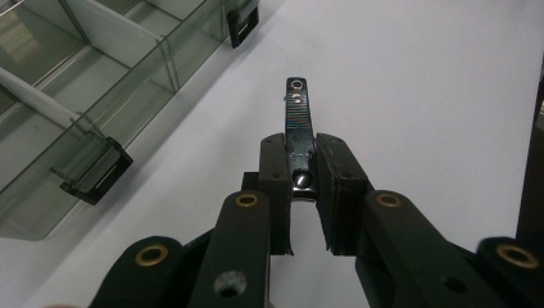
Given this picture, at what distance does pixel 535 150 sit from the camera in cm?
17.5

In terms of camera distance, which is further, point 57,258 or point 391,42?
point 391,42

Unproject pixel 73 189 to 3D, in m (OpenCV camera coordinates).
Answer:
(-0.080, 0.014, 0.111)

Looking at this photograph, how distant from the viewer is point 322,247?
0.453 feet

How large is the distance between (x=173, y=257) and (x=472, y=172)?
177 millimetres

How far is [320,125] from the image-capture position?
0.165 meters

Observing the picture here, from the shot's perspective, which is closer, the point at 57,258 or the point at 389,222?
the point at 389,222

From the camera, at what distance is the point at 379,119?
17.1 cm

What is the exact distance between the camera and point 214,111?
16.1 centimetres

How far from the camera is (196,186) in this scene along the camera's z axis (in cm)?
14.2

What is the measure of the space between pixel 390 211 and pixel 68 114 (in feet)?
0.384

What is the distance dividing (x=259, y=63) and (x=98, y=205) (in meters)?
0.121

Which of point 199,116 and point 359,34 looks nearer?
point 199,116

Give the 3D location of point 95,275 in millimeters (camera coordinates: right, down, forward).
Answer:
(-78, 53, 121)

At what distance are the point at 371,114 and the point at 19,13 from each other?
186 mm

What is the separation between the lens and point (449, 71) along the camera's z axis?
0.194 metres

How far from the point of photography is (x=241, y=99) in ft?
0.543

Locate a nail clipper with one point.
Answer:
[297, 121]
